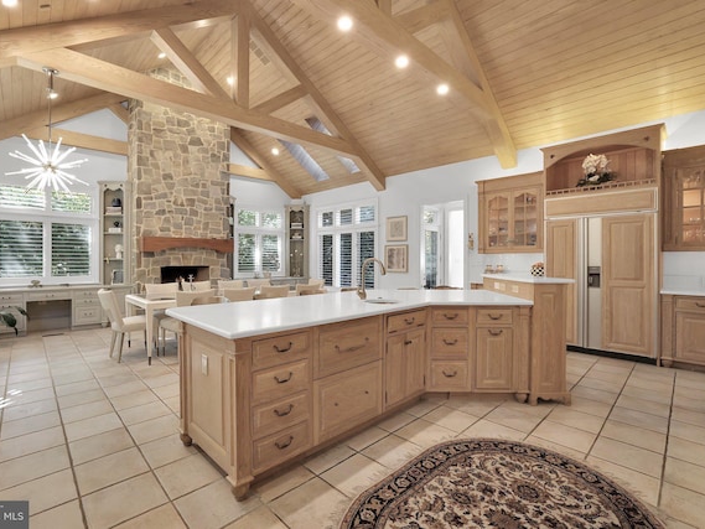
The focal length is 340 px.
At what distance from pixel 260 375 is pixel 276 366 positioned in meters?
0.11

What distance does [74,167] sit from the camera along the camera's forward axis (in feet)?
20.4

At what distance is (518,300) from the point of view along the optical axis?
3.04 m

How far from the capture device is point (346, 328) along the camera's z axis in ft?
7.43

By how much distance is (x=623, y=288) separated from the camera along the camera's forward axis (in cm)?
441

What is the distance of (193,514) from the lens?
5.44 feet

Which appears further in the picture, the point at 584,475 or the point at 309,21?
the point at 309,21

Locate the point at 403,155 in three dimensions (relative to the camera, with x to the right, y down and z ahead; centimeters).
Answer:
(102, -223, 698)

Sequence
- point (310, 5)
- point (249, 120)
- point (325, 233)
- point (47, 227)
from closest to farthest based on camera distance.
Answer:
point (310, 5) → point (249, 120) → point (47, 227) → point (325, 233)

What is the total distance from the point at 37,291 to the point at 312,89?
229 inches

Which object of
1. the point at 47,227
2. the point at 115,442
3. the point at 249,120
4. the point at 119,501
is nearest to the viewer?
the point at 119,501

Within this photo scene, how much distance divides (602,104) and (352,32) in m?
3.59

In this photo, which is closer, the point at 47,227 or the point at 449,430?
the point at 449,430

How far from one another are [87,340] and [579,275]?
289 inches

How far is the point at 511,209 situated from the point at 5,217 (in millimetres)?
8430

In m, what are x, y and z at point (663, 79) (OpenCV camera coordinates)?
(3.68, -2.19, 4.18)

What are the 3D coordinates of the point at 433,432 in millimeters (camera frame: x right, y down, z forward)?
(584, 1235, 2514)

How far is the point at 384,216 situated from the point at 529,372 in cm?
526

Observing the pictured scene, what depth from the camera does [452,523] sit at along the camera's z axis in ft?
5.39

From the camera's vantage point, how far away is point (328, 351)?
7.10 ft

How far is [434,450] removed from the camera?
2.27 metres

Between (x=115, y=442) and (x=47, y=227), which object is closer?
(x=115, y=442)

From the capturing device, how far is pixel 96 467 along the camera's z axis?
2.01m
